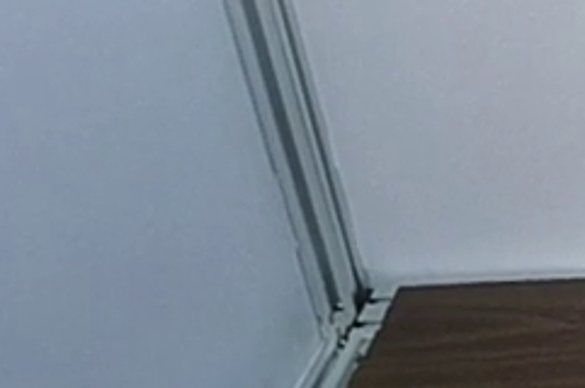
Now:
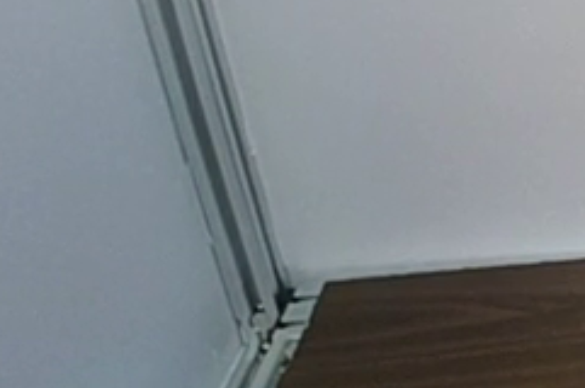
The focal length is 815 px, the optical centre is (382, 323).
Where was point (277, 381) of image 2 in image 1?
[350, 377]
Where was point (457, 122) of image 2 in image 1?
[523, 144]
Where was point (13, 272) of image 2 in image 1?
[116, 280]
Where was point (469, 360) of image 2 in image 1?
[521, 367]
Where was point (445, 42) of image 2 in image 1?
[513, 70]
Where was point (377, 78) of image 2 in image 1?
[450, 101]
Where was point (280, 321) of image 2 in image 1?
[357, 320]
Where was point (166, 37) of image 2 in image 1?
[257, 59]
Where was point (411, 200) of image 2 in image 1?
[480, 213]
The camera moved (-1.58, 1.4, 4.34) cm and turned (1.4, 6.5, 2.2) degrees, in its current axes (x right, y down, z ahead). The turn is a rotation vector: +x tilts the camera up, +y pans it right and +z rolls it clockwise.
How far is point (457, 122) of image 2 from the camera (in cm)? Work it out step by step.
In image 1: (523, 144)
Lens distortion: small
Without the rotation = (523, 144) rotated by (-1.4, -6.5, -2.2) degrees = (422, 163)
Disparity in y = 163 − 122 = 41 px
Pixels from centre = 163 − 323 = -160 px
Depth = (focal length × move down − pixels from centre × move ahead) ÷ disparity = (815 × 1.4 − (-160) × 4.34) ÷ 41 = (1141 − (-694.4)) ÷ 41 = 1835.4 ÷ 41 = 44.8 cm
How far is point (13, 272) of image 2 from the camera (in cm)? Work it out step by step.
In image 1: (116, 280)
Lens distortion: too large to triangulate
Depth by eye ≈ 29.8 cm
